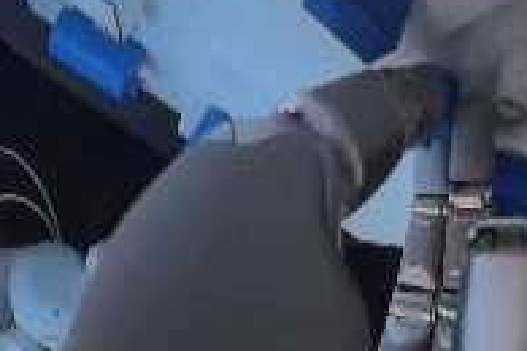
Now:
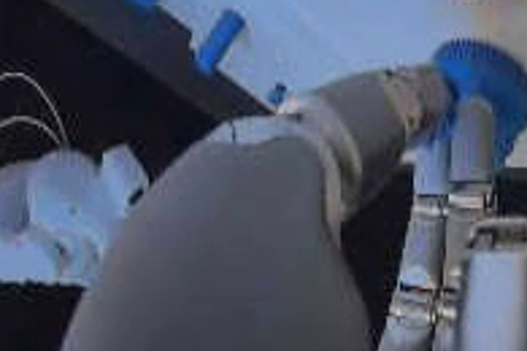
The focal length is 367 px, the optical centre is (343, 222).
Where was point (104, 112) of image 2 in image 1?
[95, 194]
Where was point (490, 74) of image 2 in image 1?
[526, 201]
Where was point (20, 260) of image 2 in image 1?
out of view
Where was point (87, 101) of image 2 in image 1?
[79, 175]
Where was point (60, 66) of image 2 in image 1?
[51, 138]
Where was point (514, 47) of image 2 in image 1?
out of view
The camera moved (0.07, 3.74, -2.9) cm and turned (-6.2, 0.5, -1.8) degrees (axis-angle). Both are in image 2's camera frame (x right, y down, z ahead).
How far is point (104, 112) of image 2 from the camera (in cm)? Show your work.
Same point in image 1: (95, 194)
Lens distortion: too large to triangulate
Estimated depth ≈ 58.2 cm
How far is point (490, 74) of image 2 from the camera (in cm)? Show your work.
Same point in image 1: (526, 201)
Lens distortion: too large to triangulate
Estimated depth ≈ 15.8 cm
